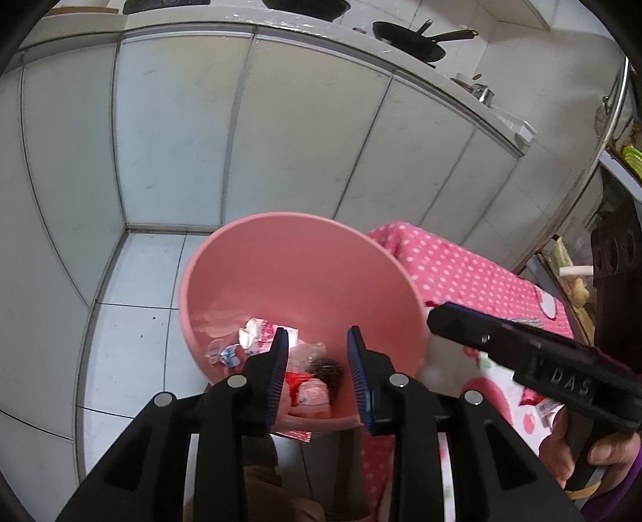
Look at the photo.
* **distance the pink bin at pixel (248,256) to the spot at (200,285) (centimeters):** 8
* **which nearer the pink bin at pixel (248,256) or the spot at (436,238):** pink bin at pixel (248,256)
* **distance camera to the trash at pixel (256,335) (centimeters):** 34
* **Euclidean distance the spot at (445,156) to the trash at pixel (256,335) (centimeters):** 85
